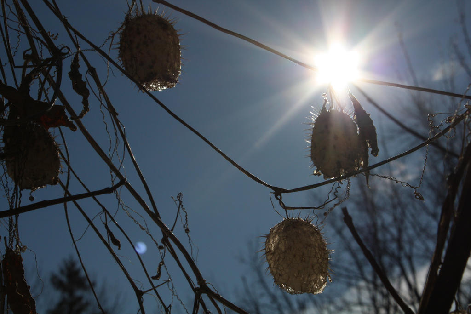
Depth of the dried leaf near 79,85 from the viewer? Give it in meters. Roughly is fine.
0.37 meters
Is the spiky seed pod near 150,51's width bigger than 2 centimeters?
yep
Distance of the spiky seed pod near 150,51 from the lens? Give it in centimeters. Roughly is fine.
36 centimeters
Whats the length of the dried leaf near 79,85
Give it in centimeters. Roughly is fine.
4 centimeters
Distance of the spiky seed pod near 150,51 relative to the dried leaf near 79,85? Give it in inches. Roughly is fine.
2 inches
